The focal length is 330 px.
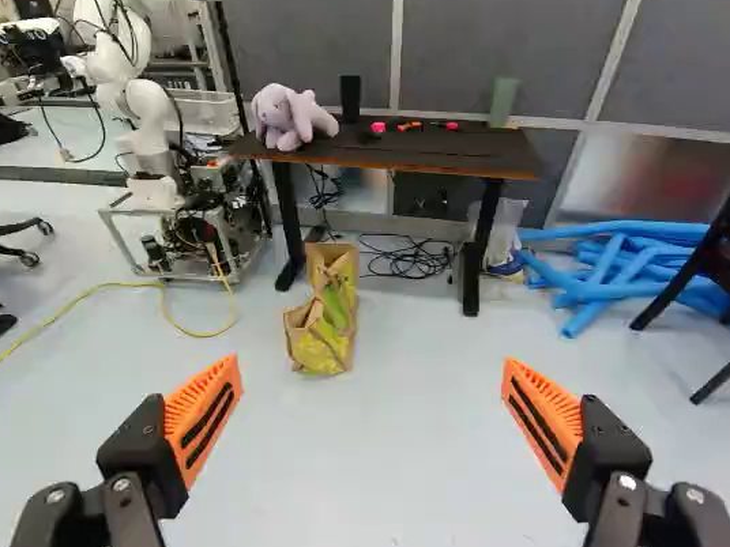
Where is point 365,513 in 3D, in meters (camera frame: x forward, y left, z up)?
(0.799, -0.001, -0.626)

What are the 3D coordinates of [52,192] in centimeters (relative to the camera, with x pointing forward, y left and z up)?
(246.3, 233.0, 60.1)

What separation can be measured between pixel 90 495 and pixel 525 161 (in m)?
1.252

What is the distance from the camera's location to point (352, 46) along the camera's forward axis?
1.463 m

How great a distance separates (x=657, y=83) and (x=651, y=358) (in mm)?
1105

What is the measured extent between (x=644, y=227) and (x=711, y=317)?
1.580ft

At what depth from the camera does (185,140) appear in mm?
1493

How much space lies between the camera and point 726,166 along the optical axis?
4.626 feet

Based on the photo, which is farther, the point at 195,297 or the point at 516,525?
the point at 195,297

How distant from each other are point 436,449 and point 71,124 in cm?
544.6

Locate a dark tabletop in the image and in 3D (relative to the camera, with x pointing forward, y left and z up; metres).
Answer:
[428, 151], at (1.152, -0.217, 0.418)

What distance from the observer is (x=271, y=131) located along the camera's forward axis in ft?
3.719

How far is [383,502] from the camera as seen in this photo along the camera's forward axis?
32.25 inches

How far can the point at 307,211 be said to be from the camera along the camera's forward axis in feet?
6.384

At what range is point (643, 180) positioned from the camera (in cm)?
152.3

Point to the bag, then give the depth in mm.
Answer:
[323, 316], 1089 mm

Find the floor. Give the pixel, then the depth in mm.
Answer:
(373, 461), 905 mm

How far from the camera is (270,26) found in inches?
58.74

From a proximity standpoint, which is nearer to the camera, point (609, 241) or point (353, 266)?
point (353, 266)

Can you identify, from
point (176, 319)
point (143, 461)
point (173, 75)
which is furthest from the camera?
point (173, 75)
